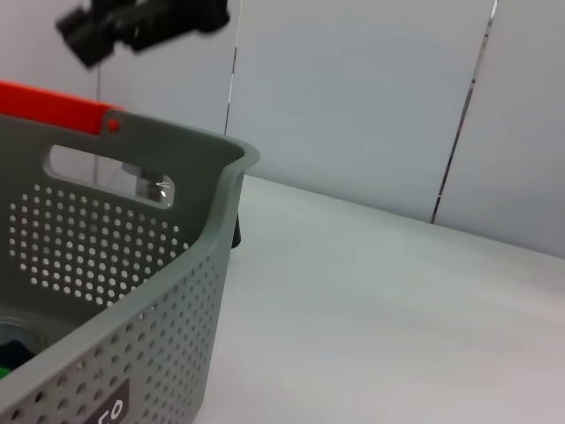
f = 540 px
Between the spot at [364, 186] and the spot at [234, 322], the one more in the foreground is the spot at [234, 322].
Between the spot at [281, 374] and the spot at [169, 181], the one more in the foreground is the spot at [281, 374].
Between the spot at [178, 246] and the spot at [279, 342], the one more in the foreground is the spot at [178, 246].
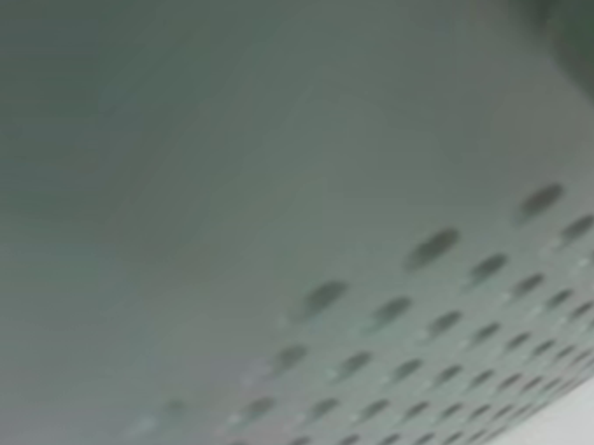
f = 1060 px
Between the spot at [452, 118] and the spot at [381, 368], the one more in the foreground is the spot at [452, 118].
Between the spot at [447, 226] and the spot at [405, 351], the one more in the foreground is the spot at [447, 226].
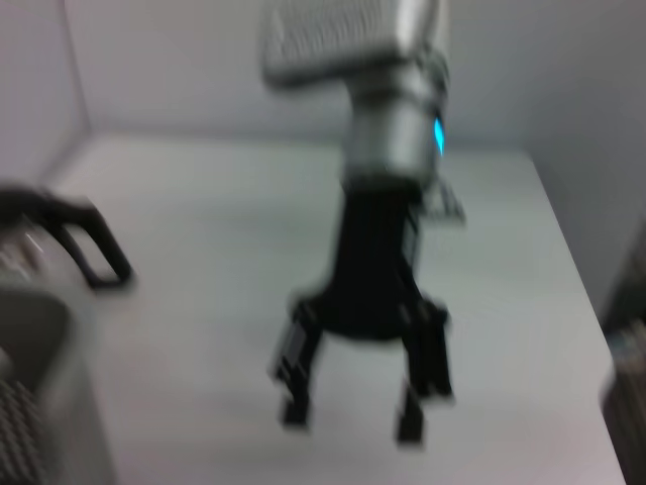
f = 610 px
Between the spot at [473, 132] and the spot at [87, 381], the one more in the foreground is the spot at [87, 381].
Between the spot at [15, 80] and the spot at [463, 387], the one more in the foreground is the spot at [463, 387].
